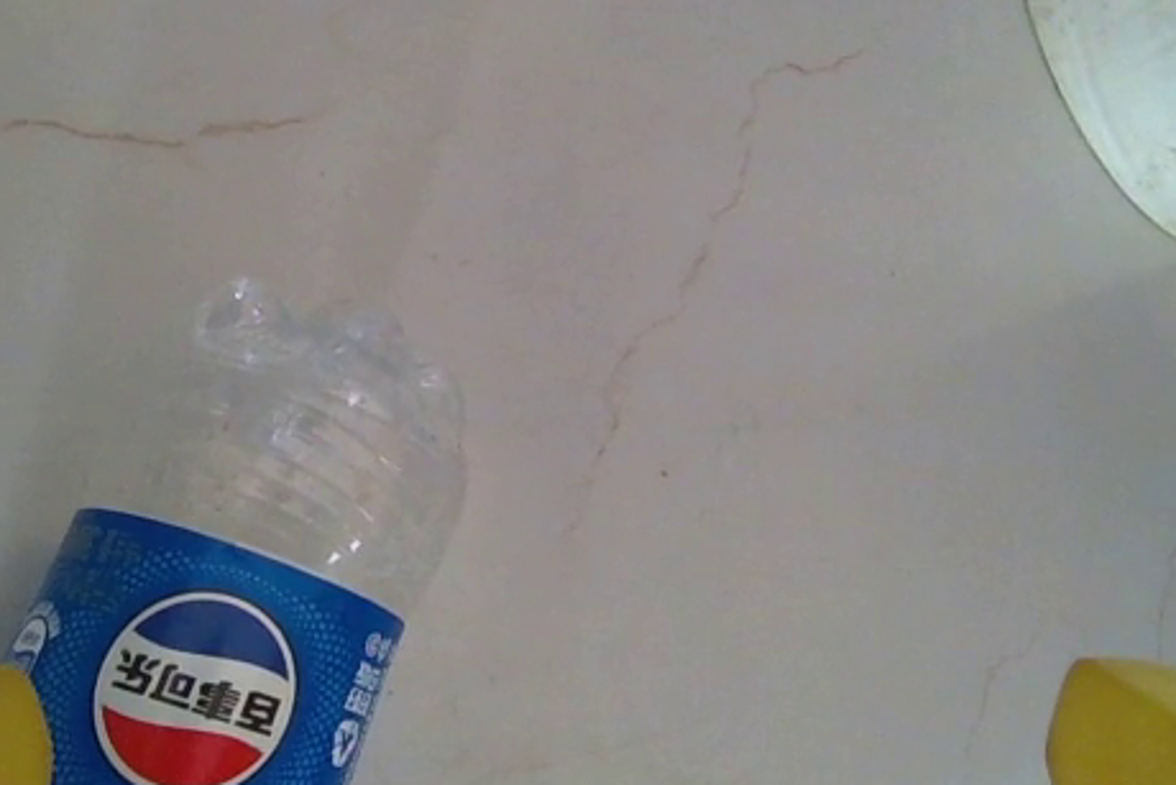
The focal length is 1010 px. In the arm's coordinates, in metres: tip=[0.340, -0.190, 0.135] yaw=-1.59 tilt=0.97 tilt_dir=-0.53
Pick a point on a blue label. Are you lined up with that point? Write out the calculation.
Blue label: pixel (236, 676)
Going straight down, the gripper lands at: (297, 717)
Offset right in the image ≈ -0.009 m
Offset up in the image ≈ 0.005 m
Image right, in the arm's axes = (cos(yaw), sin(yaw)) = (cos(-1.59), sin(-1.59)) = (-0.019, -1.000)
Image up, in the arm's axes = (-sin(yaw), cos(yaw)) = (1.000, -0.019)
Move = offset right * image right + offset up * image up = -0.009 * (-0.019, -1.000) + 0.005 * (1.000, -0.019) = (0.005, 0.009) m
Goal = tip + move = (0.340, -0.190) + (0.005, 0.009) = (0.345, -0.181) m
Distance to move = sqrt(0.005^2 + 0.009^2) = 0.010 m
Lined up (within 0.02 m)? 0.010 < 0.02, so yes
